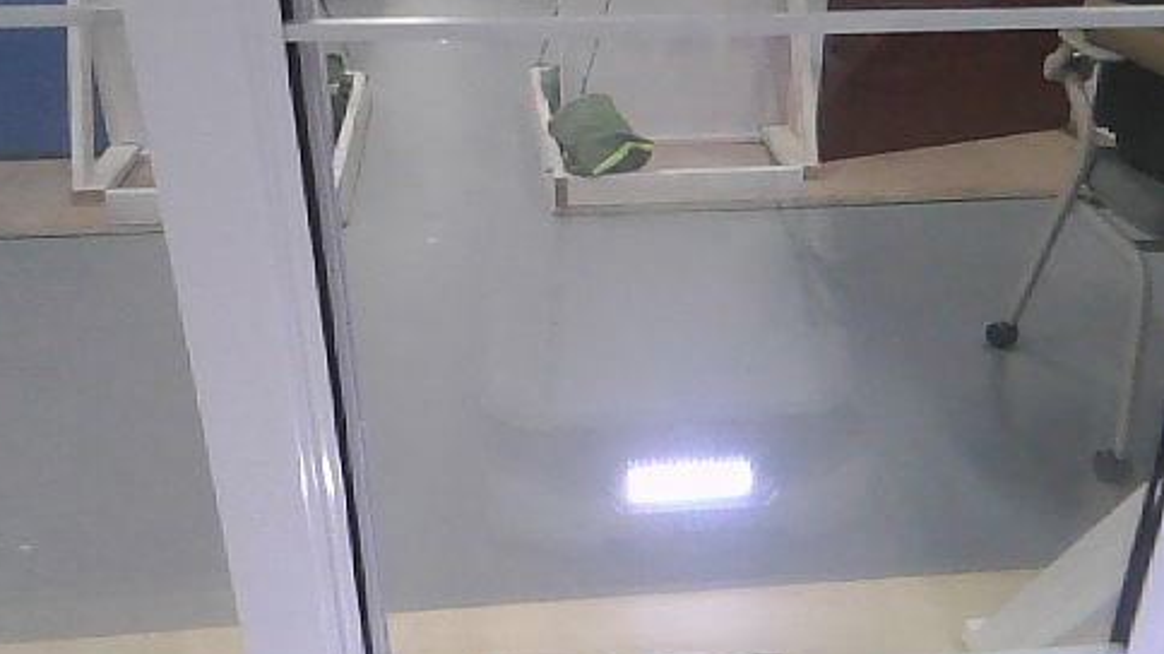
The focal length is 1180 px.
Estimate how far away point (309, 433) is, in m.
0.71
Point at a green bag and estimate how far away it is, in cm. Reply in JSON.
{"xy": [597, 145], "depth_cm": 66.0}
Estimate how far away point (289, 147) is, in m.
0.63
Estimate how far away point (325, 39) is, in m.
0.60
